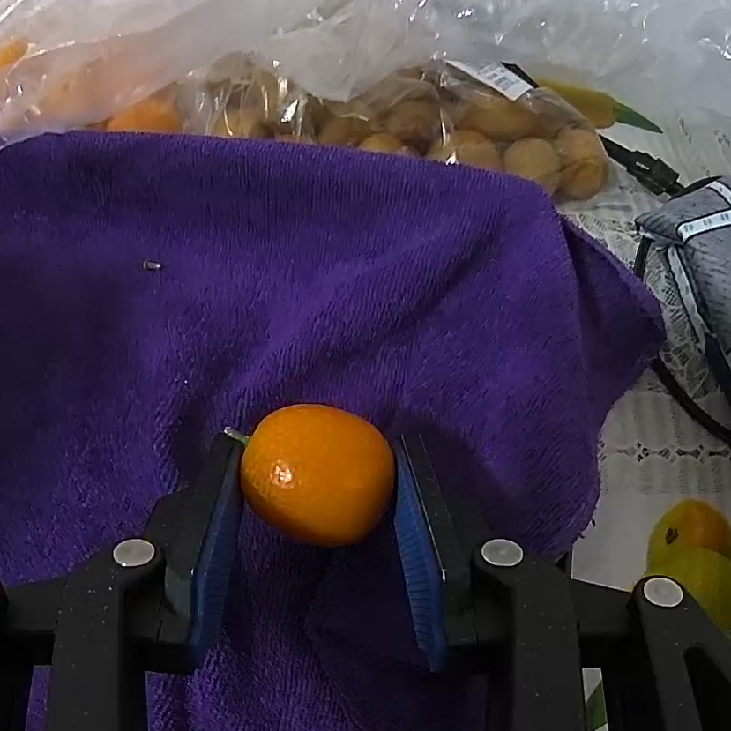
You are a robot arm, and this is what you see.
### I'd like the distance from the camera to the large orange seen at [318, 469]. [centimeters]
10.1

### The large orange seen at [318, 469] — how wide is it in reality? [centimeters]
3.1

